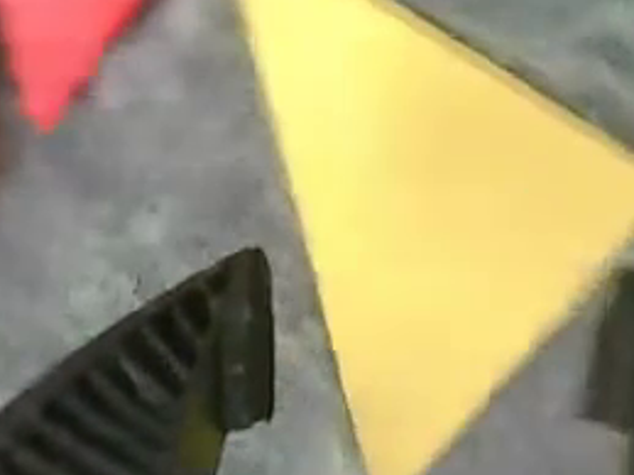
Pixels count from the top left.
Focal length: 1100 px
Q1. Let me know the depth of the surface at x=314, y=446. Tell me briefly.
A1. Around 0.183 meters.

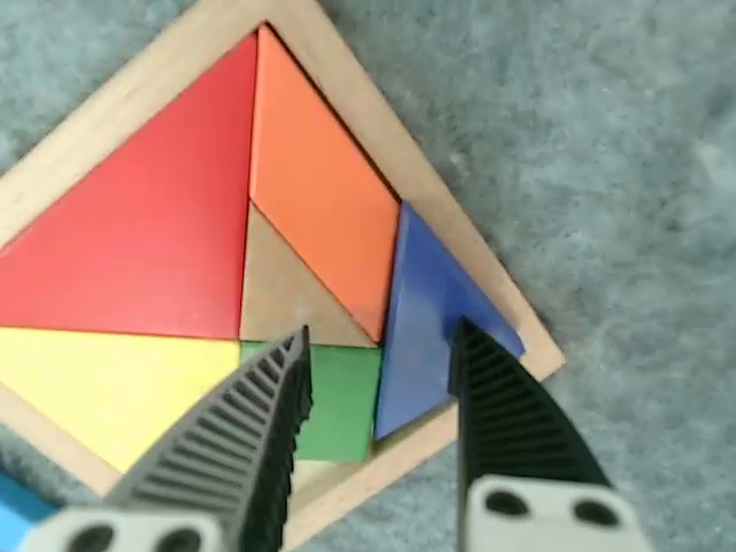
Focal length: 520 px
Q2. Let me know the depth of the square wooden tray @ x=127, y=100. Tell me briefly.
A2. Around 0.105 meters.

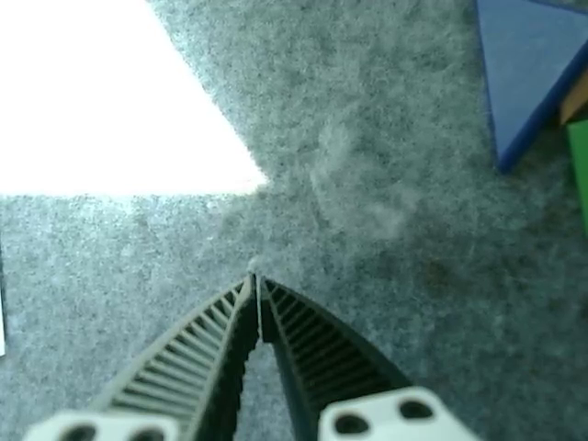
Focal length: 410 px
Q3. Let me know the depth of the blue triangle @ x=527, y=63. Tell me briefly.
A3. Around 0.120 meters.

